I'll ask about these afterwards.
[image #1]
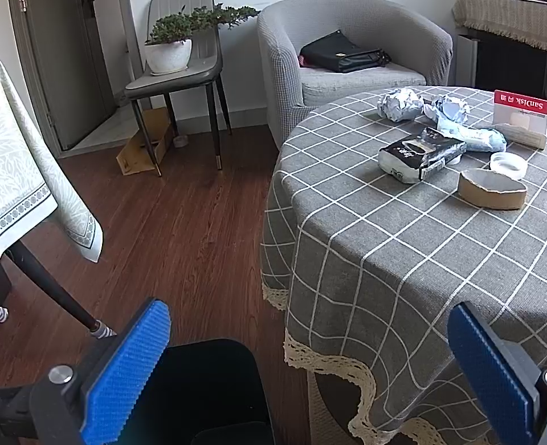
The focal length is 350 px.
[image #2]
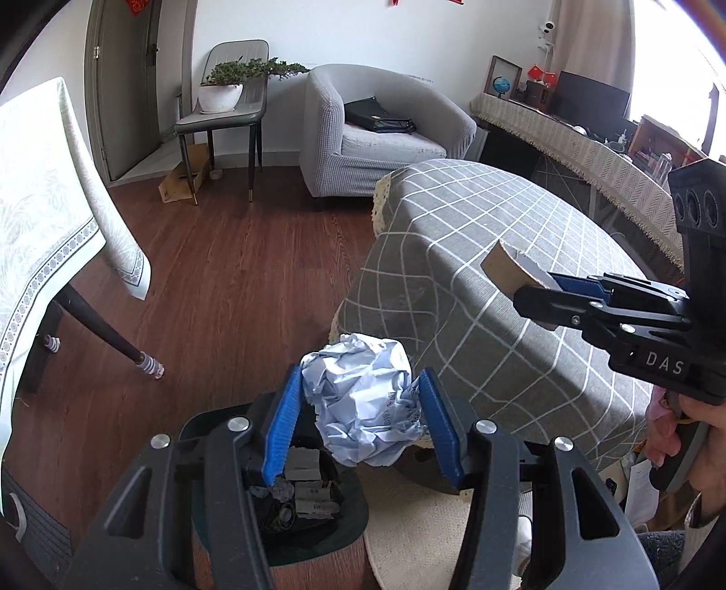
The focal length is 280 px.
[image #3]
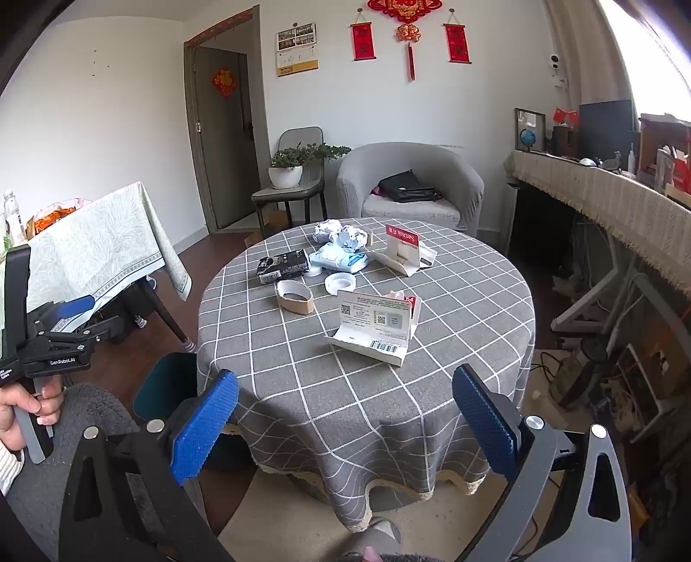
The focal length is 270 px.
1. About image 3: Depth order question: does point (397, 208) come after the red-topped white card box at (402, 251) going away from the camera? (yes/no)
Yes
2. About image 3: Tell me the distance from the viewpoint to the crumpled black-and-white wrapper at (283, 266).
It's 35.5 centimetres away.
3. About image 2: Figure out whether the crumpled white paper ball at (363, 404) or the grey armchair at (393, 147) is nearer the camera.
The crumpled white paper ball is closer.
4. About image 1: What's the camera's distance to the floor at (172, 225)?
Roughly 123.9 centimetres from the viewpoint.
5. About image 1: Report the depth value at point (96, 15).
Point (96, 15) sits about 224.6 centimetres away.
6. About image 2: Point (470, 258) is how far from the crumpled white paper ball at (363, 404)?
Close to 16.3 centimetres.
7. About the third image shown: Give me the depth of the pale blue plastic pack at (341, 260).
I'd say 36.5 centimetres.
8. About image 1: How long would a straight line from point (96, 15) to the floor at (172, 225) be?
About 225.3 centimetres, straight-line.
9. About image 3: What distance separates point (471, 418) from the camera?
Roughly 8.6 centimetres.
